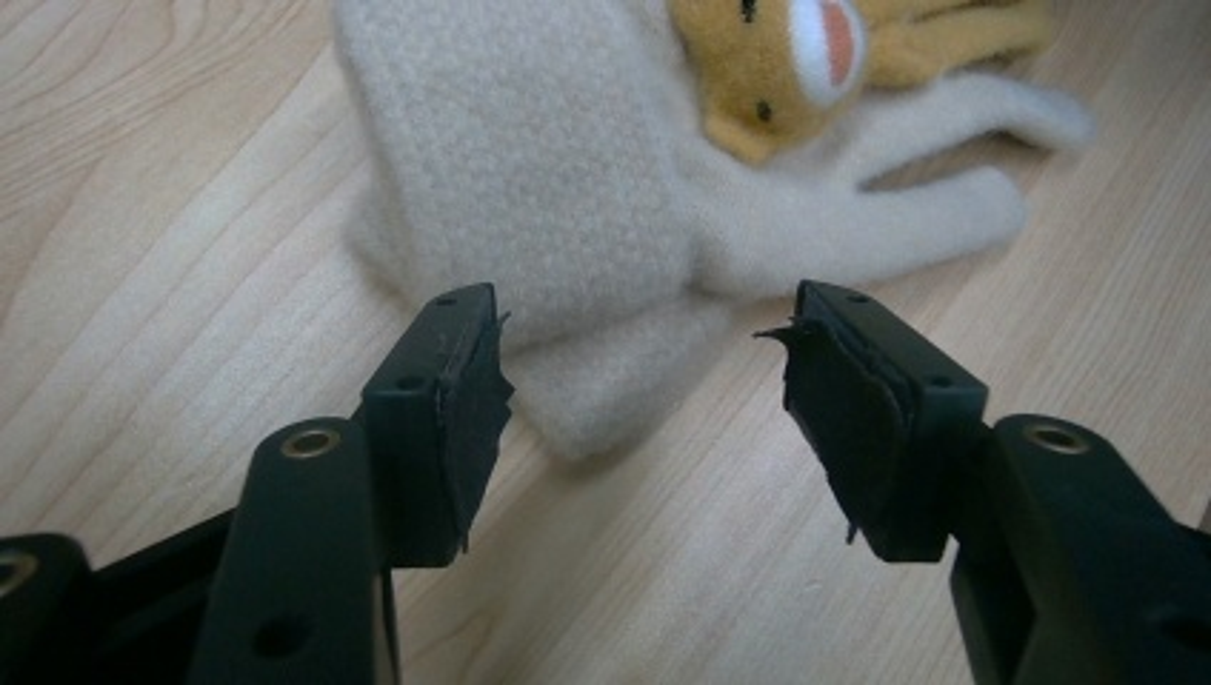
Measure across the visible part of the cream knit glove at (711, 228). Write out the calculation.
Actual span ~ 16.8 cm
Endpoints: (358, 228), (1018, 228)
Apparent span = 1018 - 358 = 660 px
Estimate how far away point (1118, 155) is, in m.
0.189
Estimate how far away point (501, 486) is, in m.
0.134
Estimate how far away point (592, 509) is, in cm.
13.6
